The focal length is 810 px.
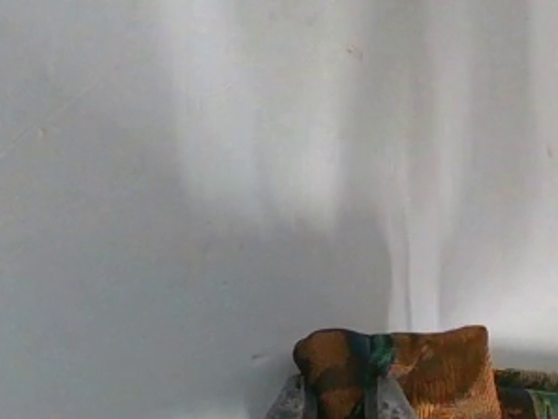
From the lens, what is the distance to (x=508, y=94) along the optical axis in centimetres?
20.1

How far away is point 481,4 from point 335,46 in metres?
0.050

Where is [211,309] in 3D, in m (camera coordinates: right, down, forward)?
(-0.012, 0.018, 0.147)

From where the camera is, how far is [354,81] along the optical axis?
0.169m

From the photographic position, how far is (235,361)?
0.149 m

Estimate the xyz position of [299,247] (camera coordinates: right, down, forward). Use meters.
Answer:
(0.004, 0.008, 0.159)

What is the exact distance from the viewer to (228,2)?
0.152 m

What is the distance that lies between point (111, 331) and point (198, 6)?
0.192 feet

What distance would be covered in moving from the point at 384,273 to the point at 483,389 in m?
0.033

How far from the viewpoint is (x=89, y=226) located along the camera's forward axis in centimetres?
13.4

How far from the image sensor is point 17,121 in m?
0.128

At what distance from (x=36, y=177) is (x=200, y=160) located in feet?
0.096

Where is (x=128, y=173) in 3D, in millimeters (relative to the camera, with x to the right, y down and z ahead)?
(-24, -6, 138)

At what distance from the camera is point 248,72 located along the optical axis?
154 millimetres

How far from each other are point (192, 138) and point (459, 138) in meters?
0.072

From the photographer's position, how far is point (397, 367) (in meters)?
0.151

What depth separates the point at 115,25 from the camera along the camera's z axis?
0.452 ft
